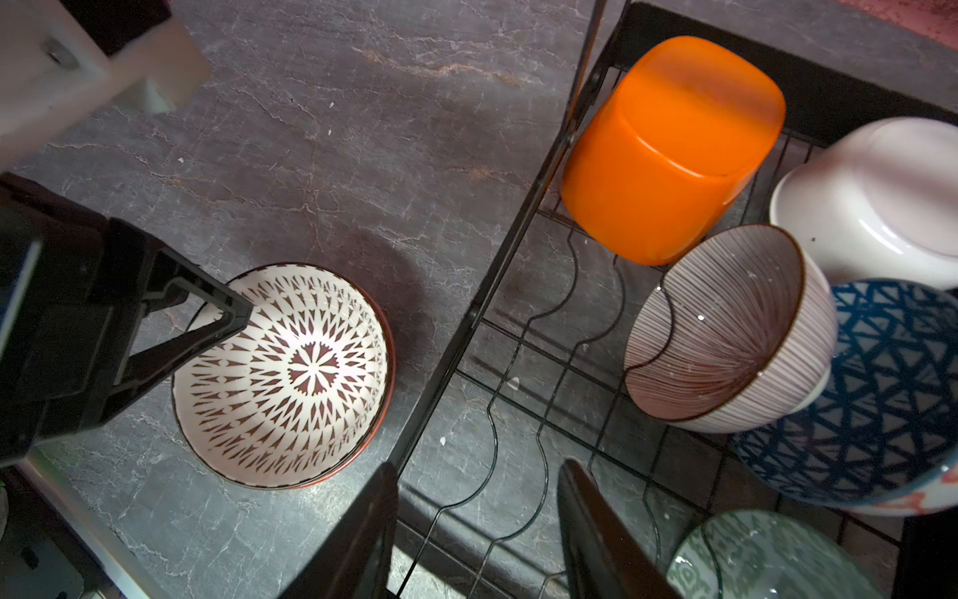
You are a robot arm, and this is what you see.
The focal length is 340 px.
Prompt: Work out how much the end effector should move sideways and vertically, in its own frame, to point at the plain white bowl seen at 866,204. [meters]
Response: 0.224 meters right and 0.044 meters up

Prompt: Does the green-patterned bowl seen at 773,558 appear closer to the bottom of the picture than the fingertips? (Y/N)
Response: Y

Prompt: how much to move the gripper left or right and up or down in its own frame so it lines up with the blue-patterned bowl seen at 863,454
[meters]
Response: 0.213 meters right and 0.068 meters down

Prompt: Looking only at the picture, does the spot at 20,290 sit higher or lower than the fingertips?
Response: higher

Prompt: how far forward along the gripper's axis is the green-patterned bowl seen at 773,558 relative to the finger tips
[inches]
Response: 1.7 inches

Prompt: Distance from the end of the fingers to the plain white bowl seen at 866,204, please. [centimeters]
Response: 26.4 centimeters

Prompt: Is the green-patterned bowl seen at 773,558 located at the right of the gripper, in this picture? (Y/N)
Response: Y

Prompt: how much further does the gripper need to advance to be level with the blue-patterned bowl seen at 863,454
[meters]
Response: 0.067 meters

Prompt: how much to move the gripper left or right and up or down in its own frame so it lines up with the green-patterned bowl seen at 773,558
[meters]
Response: 0.164 meters right and 0.116 meters down

